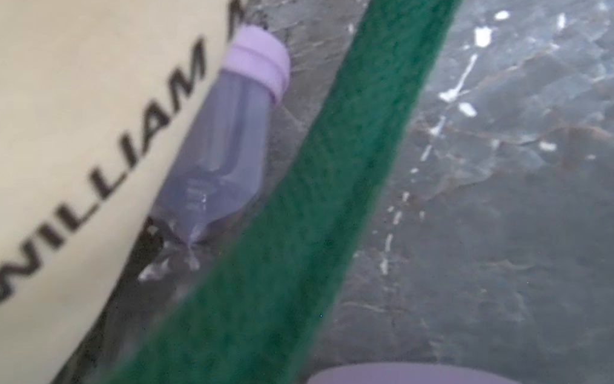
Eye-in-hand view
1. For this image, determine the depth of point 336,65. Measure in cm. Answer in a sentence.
Point 336,65 appears at a camera distance of 13.4 cm.
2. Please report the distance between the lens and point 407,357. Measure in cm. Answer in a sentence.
Point 407,357 appears at a camera distance of 12.2 cm.
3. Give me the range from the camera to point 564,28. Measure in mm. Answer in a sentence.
Point 564,28 appears at a camera distance of 138 mm.
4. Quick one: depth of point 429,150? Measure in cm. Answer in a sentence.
From the viewpoint of this photo, point 429,150 is 13.1 cm away.
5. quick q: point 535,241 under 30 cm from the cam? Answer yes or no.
Yes
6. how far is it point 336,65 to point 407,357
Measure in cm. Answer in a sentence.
Point 336,65 and point 407,357 sit about 8.1 cm from each other.
